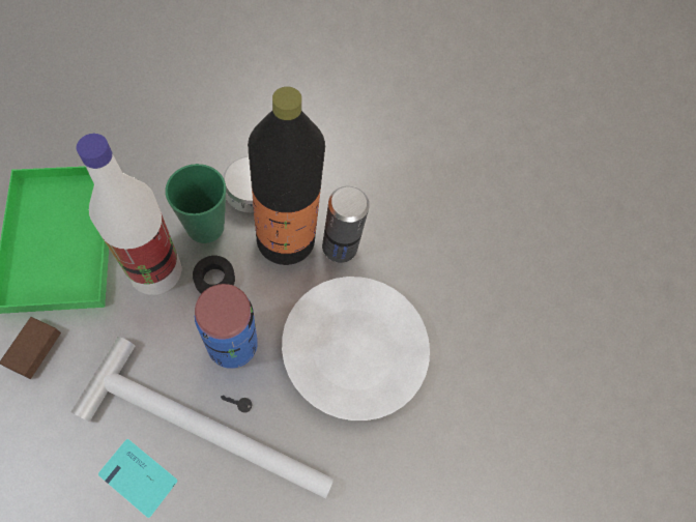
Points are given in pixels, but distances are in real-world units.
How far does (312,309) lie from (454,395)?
223 millimetres

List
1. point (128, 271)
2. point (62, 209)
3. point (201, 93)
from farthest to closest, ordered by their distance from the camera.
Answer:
1. point (201, 93)
2. point (62, 209)
3. point (128, 271)

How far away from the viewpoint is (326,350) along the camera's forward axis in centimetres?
77.9

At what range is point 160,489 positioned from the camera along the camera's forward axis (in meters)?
0.686

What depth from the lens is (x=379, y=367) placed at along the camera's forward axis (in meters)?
0.777

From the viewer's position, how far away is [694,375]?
0.826m

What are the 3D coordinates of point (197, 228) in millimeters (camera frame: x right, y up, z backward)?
(-209, 45, -774)

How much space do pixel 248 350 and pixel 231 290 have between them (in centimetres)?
10.2

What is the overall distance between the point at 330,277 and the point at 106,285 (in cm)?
32.3

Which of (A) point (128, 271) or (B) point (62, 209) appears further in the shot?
(B) point (62, 209)

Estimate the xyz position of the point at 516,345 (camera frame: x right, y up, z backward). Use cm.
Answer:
(23.4, -11.8, -81.6)

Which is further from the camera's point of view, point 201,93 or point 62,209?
point 201,93

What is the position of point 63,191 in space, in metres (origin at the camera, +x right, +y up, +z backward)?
(-0.435, 0.107, -0.839)

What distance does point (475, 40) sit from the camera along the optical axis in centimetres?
105.5

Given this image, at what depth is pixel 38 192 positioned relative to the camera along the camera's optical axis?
0.834m

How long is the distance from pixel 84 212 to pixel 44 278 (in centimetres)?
11.5

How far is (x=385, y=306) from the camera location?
2.648 feet

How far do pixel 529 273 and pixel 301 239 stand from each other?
34.7 cm

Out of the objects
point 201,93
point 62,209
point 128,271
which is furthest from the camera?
point 201,93

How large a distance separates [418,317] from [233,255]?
0.282 m

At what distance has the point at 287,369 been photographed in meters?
0.743

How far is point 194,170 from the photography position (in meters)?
0.770
